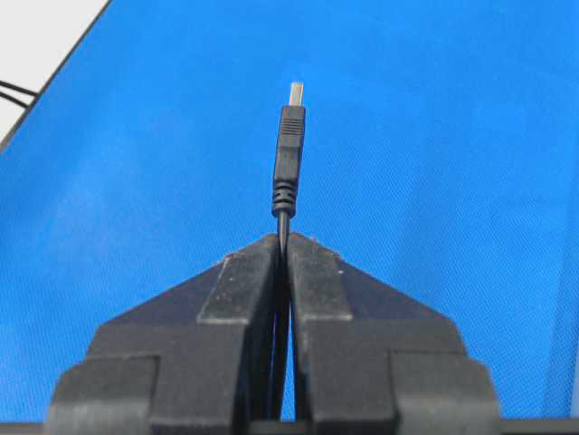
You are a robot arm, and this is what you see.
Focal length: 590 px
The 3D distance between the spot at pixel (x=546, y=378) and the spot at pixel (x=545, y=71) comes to 16.4 cm.
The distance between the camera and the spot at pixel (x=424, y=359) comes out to 8.1 cm.
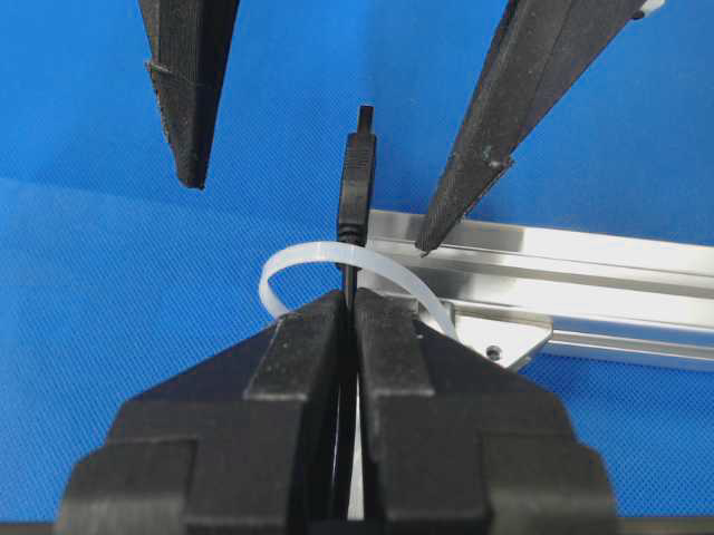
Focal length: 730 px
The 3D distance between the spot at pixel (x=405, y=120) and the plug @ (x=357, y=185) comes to 12.5 cm.
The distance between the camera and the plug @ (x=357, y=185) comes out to 15.7 cm.
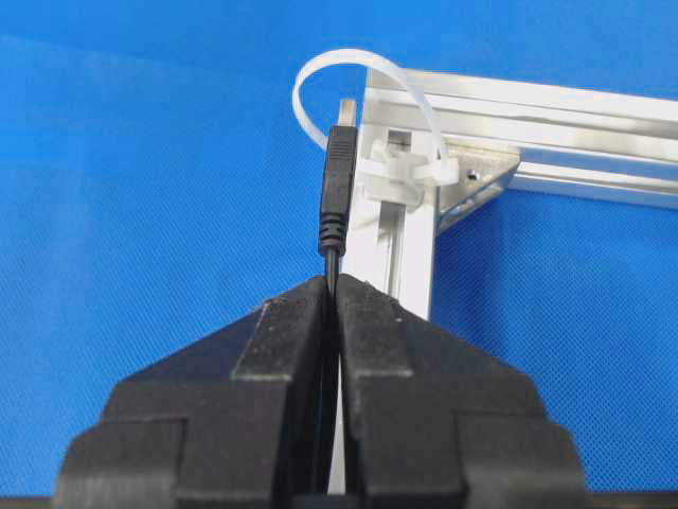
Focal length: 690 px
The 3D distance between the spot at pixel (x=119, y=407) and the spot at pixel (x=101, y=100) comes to 22.4 cm.
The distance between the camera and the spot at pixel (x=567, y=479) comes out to 7.6 cm.
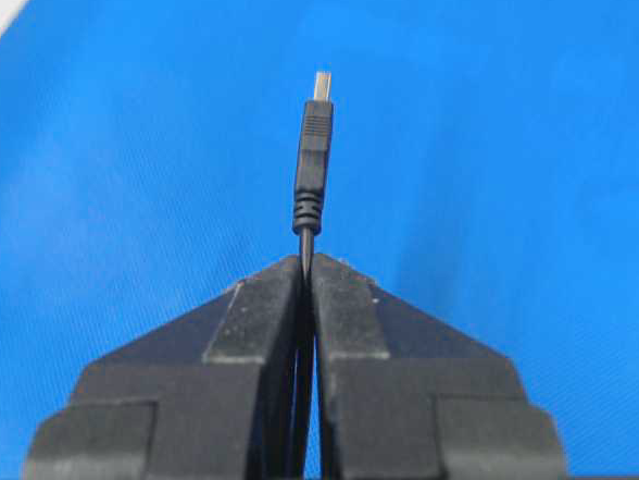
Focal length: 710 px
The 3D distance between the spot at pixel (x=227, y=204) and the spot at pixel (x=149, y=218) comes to 2.7 cm.
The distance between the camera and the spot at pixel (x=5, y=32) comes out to 27.5 cm.
